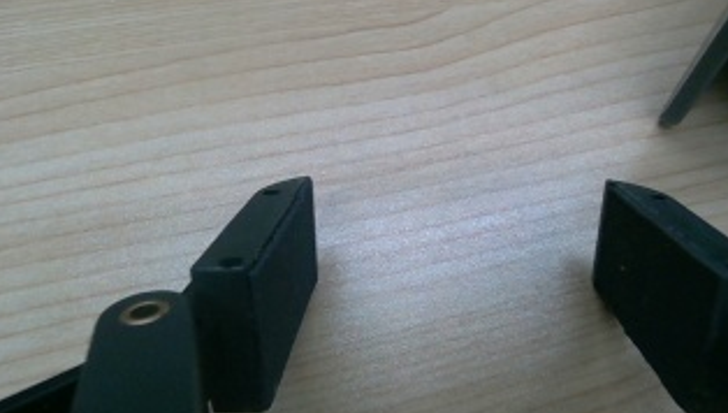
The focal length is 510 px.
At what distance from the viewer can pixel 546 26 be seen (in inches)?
5.55

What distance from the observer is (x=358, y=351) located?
0.346 ft

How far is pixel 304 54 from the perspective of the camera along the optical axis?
14.2 centimetres

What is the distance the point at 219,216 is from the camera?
0.397 feet

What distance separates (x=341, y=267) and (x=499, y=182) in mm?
43

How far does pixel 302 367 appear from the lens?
0.105m

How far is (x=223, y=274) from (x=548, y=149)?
0.089 metres

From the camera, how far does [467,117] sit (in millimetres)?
129

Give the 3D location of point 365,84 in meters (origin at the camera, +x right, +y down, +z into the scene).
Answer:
(0.001, -0.033, 0.136)

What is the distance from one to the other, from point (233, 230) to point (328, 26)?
0.294ft

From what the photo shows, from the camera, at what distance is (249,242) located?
0.073 m

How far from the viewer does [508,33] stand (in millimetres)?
141

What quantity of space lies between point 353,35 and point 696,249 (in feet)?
0.351

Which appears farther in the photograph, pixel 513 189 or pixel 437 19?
pixel 437 19

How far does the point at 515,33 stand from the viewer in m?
0.140

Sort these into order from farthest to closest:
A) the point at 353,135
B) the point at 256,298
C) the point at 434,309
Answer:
the point at 353,135 > the point at 434,309 > the point at 256,298

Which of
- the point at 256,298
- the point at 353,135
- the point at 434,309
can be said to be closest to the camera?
the point at 256,298

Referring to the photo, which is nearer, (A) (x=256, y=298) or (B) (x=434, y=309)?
(A) (x=256, y=298)

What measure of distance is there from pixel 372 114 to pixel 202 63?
0.166ft

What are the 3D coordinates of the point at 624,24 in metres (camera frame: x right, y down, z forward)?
(0.077, -0.054, 0.140)

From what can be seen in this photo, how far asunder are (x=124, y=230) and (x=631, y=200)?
108 millimetres

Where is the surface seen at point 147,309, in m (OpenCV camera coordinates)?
(-0.028, 0.013, 0.068)

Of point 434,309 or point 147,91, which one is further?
point 147,91
